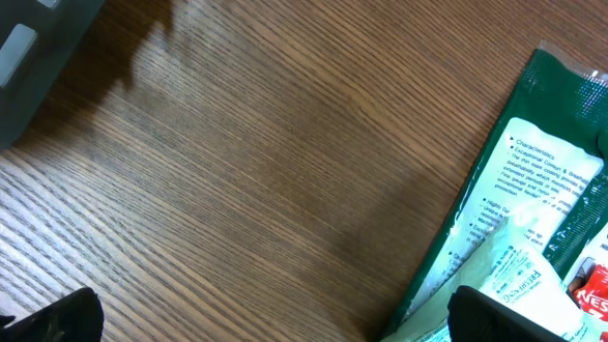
sideways and up-down end effector shift to the green packet at (538, 166) ... 0.137 metres right; 0.006 metres up
the green packet at (538, 166) approach depth from fingertips ... 0.091 metres
